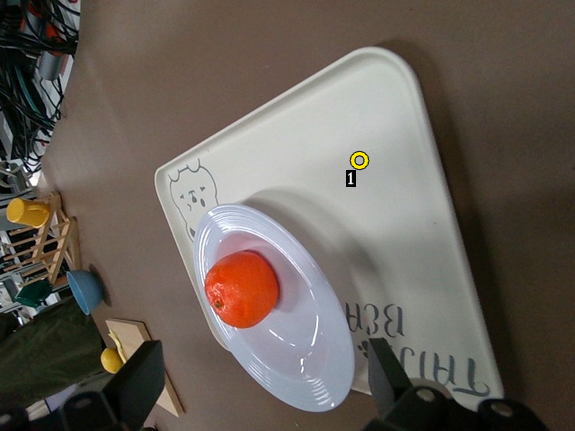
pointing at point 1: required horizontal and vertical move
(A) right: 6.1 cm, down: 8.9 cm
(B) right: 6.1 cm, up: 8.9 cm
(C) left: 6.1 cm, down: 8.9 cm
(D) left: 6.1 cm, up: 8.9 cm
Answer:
(B)
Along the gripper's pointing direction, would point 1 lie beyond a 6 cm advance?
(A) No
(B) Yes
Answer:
(B)
